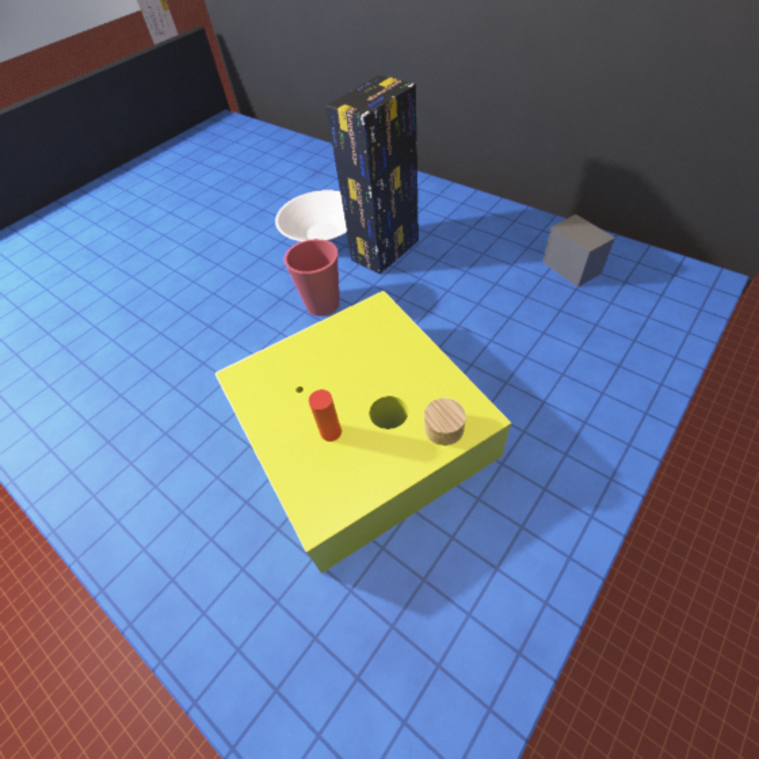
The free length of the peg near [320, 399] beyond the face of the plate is 5.4 centimeters.
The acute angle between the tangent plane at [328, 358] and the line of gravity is 90°.
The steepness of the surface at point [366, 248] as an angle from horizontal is 90°.
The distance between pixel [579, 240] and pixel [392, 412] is 32.9 centimeters.
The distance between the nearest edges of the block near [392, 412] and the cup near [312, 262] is 5.9 centimeters.
